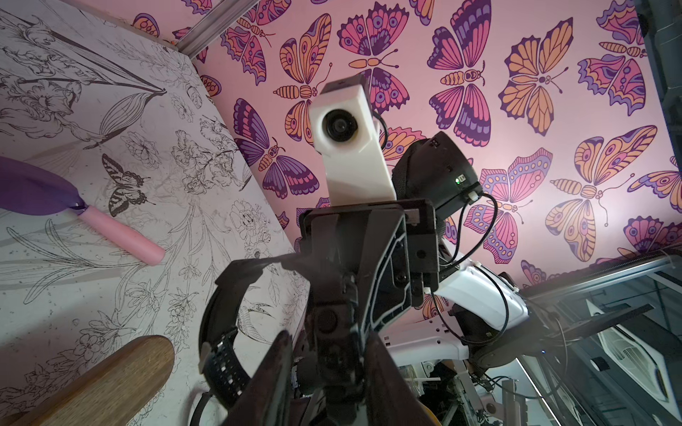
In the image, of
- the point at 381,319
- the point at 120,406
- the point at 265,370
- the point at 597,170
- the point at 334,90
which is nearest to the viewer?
the point at 265,370

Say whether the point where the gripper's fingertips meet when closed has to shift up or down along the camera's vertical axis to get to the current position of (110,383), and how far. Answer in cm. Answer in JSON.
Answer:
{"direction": "down", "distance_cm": 8.0}

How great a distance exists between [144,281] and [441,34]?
74.6cm

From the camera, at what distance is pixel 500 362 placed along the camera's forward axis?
38.2 cm

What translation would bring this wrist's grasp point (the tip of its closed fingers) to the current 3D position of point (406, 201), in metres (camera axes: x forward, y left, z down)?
(0.080, -0.056, -0.056)

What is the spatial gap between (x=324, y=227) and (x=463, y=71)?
0.620 metres

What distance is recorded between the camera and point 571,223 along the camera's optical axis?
626 millimetres

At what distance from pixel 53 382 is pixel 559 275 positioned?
39.49 inches

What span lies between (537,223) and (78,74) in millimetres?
1006

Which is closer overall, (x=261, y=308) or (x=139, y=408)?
(x=139, y=408)

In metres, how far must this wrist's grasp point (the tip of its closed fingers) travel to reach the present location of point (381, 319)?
0.040

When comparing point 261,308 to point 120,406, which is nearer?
point 120,406

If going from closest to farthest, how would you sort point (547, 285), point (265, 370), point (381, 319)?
point (265, 370) < point (381, 319) < point (547, 285)

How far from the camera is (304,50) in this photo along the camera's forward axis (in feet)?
2.059

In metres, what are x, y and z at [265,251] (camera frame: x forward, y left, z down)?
(0.600, 0.163, 0.100)

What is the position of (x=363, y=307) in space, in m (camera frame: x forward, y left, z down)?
(0.105, -0.015, 0.041)

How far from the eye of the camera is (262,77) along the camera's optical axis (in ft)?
2.181

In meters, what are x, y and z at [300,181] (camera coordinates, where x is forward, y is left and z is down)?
(0.725, 0.089, -0.079)

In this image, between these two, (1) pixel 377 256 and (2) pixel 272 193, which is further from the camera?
(2) pixel 272 193

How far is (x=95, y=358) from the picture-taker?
250mm

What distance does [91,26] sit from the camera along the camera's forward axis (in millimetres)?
416

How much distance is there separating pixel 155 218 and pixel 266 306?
273mm

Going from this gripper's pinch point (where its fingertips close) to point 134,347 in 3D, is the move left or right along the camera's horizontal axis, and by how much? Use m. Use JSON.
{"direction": "left", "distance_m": 0.174}

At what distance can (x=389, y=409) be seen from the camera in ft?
0.196

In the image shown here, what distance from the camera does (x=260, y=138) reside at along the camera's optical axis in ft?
2.335

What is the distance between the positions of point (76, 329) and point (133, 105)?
35.2 centimetres

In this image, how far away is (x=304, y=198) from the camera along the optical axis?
2.421 feet
